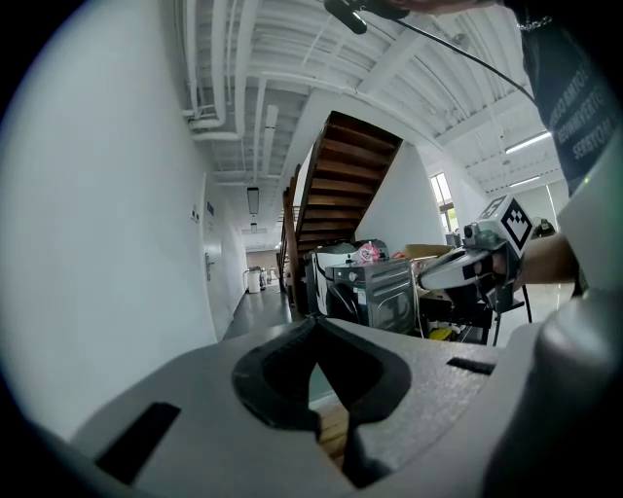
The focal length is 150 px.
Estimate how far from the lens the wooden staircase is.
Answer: Estimated at 2.08 m.
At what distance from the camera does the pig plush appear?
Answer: The camera can't see the pig plush from here.
